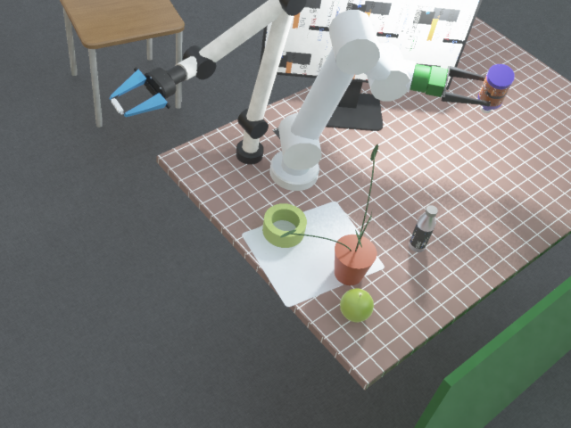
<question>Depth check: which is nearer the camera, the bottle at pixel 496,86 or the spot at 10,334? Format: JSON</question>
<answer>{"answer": "bottle at pixel 496,86"}</answer>
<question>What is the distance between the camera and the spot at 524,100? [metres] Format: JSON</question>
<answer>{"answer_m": 2.45}</answer>
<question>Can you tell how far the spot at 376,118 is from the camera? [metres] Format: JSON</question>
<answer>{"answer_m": 2.29}</answer>
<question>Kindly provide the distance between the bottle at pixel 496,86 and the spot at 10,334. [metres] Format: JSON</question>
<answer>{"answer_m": 1.83}</answer>
